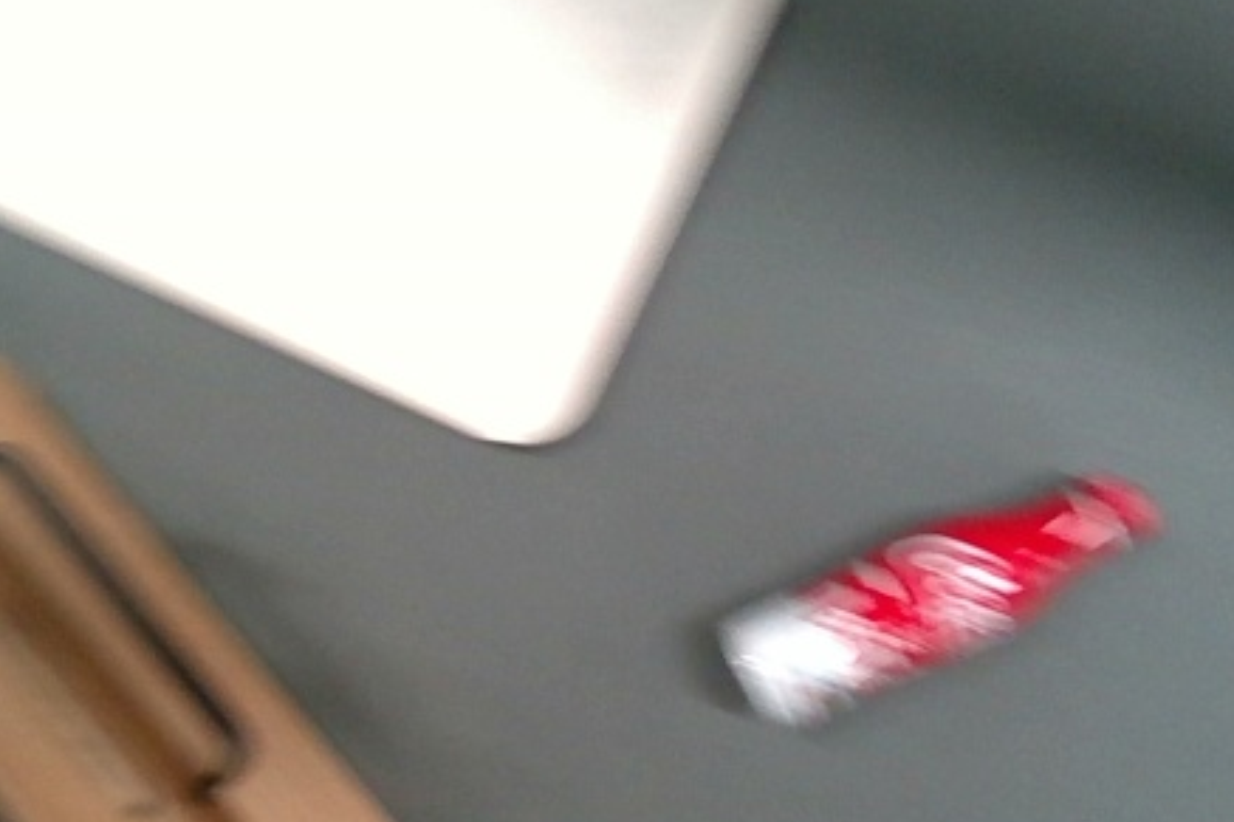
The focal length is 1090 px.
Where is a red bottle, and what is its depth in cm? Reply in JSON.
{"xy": [936, 594], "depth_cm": 49.6}
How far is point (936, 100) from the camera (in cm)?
48.9
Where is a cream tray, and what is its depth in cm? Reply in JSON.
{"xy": [331, 125], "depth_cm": 51.2}
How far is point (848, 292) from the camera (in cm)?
50.2
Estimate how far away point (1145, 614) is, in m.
0.506
